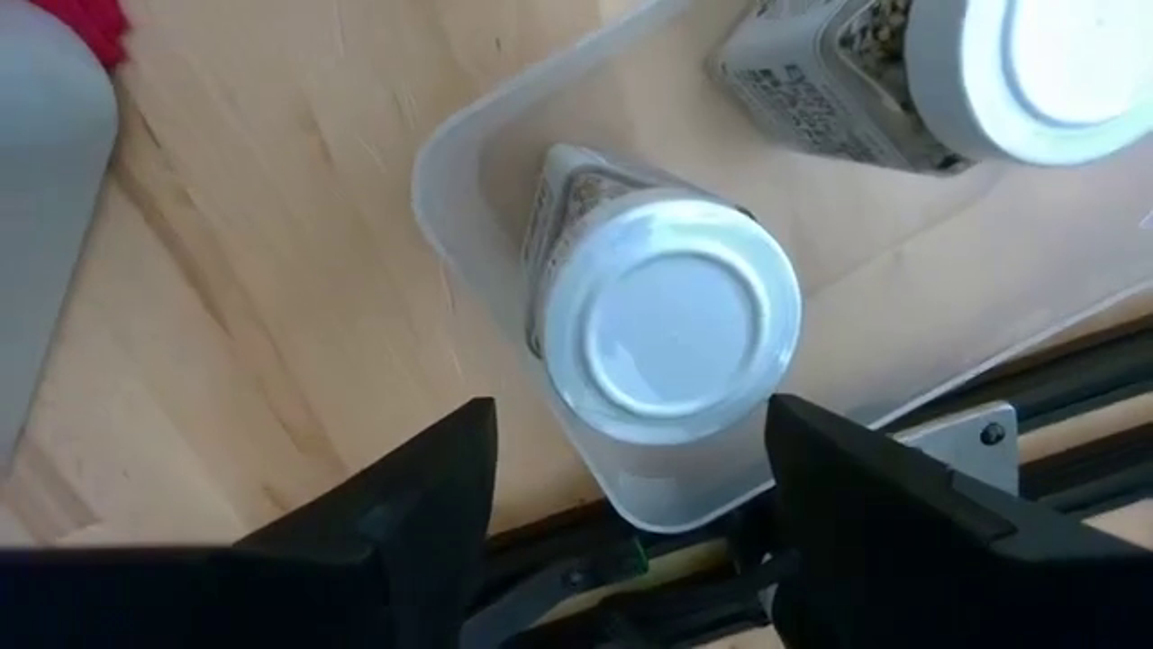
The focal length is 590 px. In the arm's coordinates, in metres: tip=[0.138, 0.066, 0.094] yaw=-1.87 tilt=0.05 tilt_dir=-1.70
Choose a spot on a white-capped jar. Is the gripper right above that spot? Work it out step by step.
White-capped jar: pixel (667, 329)
Spot straight below the gripper: (632, 421)
Offset right in the image: about 0.004 m
Offset up in the image: about 0.020 m
Image right, in the arm's axes = (cos(yaw), sin(yaw)) = (cos(-1.87), sin(-1.87)) = (-0.295, -0.956)
Image up, in the arm's axes = (-sin(yaw), cos(yaw)) = (0.956, -0.295)
Move = offset right * image right + offset up * image up = 0.004 * (-0.295, -0.956) + 0.020 * (0.956, -0.295) = (0.018, -0.010) m
Target = tip + move = (0.138, 0.066) + (0.018, -0.010) = (0.156, 0.056) m
Length of the move = sqrt(0.018^2 + (-0.010)^2) = 0.021 m
Lined up (within 0.02 m)? 0.021 >= 0.02, so no
